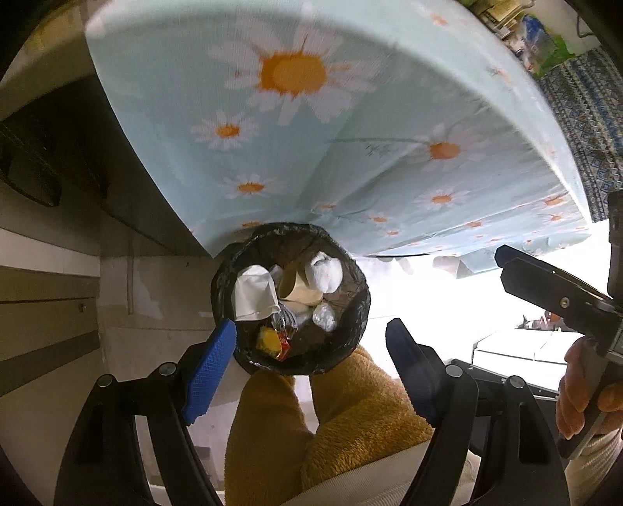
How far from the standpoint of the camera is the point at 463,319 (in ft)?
3.930

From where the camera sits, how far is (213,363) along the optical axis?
0.272ft

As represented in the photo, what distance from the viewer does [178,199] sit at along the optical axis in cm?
18.0

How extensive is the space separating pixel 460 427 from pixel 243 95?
0.464 feet

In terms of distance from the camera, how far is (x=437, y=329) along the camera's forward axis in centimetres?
112.6

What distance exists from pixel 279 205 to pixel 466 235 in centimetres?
32.4

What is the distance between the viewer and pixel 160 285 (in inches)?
29.35

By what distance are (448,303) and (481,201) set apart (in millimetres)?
1162

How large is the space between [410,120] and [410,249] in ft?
1.445

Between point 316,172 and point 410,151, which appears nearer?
point 410,151

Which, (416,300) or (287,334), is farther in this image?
(416,300)

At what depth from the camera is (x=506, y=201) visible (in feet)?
0.631

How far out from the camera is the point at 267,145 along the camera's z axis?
0.420 ft

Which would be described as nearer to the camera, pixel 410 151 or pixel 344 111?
pixel 344 111

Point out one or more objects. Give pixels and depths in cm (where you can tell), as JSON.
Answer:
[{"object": "daisy tablecloth", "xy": [351, 136], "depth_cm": 12.2}, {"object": "tan paper cup", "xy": [298, 290], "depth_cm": 41.6}, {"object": "crumpled white paper", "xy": [253, 292], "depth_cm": 39.3}, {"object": "small clear plastic wad", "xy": [323, 317]}]

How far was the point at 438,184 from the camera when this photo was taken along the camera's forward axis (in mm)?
178

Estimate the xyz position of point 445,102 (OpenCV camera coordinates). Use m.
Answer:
(0.061, -0.073, 0.081)

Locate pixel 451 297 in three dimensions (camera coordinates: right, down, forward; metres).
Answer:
(0.773, 0.207, 1.177)
